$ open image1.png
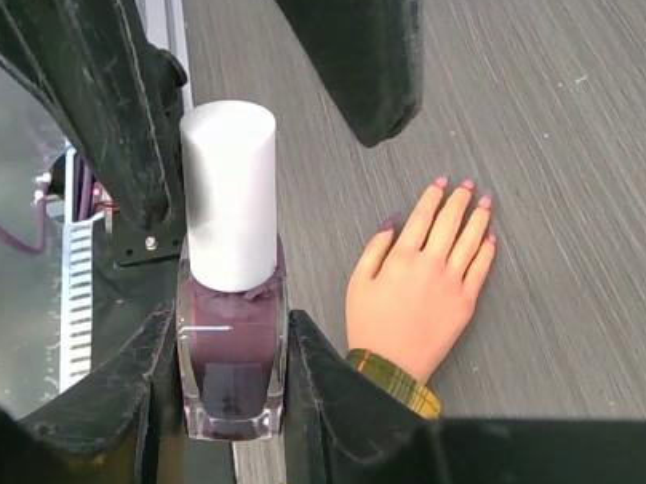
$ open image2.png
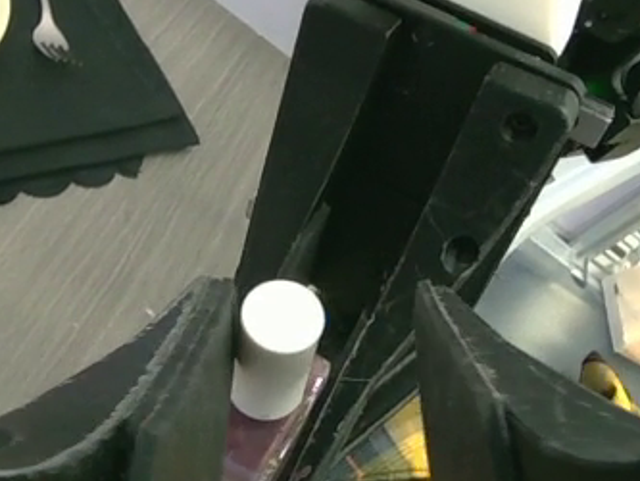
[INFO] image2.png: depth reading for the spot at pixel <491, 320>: 73 cm
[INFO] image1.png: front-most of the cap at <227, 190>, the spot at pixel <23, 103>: the cap at <227, 190>
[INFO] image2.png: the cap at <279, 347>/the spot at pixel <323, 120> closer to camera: the cap at <279, 347>
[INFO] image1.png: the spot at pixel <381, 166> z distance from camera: 53 cm
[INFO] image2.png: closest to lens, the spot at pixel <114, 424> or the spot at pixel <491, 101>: the spot at pixel <114, 424>
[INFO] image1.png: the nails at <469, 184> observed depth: 50 cm
